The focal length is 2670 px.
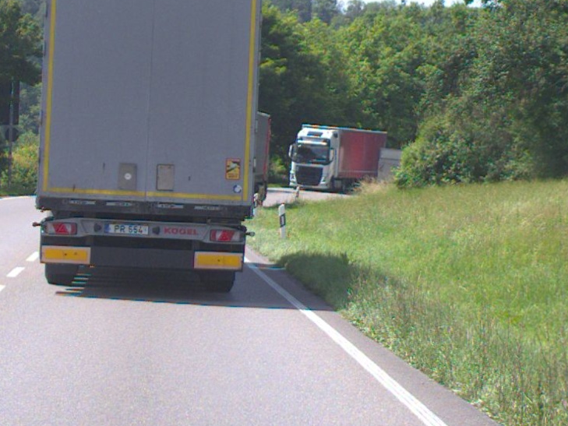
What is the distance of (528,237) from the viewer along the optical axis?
137ft

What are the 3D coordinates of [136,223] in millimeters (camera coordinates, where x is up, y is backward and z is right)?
(-114, -30770, -1701)

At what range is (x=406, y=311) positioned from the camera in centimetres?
2643

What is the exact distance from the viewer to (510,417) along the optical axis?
53.6 ft

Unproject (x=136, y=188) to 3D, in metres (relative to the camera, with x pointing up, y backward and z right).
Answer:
(0.28, -30.54, -1.69)

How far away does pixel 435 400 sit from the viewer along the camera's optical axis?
1749 centimetres

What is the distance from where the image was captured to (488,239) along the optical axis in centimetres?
4524

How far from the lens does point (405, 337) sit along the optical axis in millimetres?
24283

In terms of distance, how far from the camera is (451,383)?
19.1 meters

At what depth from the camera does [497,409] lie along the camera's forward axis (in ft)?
55.8

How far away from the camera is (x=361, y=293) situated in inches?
1214
